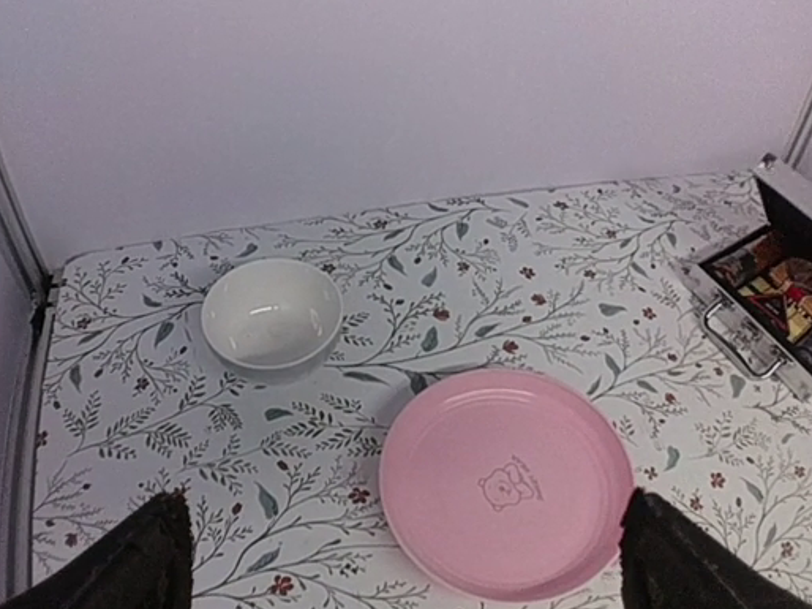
Question: Is the pink plate seen at (509, 476) inside 10 cm of the manipulator's finger tips?
a: Yes b: No
Answer: b

Question: Measure how far the white bowl seen at (274, 310) is from the gripper's fingertips.
a: 57.9 cm b: 26.2 cm c: 39.0 cm
Answer: c

